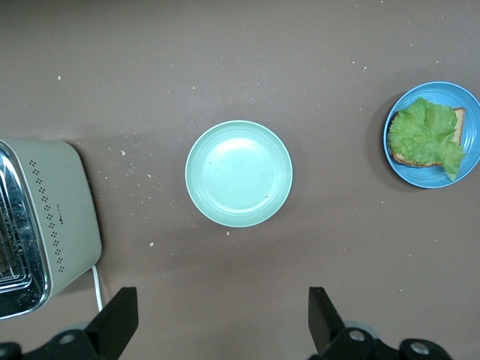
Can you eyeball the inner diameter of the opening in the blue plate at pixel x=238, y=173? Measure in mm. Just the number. 186
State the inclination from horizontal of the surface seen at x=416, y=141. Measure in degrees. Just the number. 4
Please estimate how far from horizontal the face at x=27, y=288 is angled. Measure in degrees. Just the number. 5
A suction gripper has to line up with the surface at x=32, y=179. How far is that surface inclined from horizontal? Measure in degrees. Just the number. 89
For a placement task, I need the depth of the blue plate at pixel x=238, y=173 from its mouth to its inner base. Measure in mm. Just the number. 16
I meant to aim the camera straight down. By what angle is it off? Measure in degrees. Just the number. 5
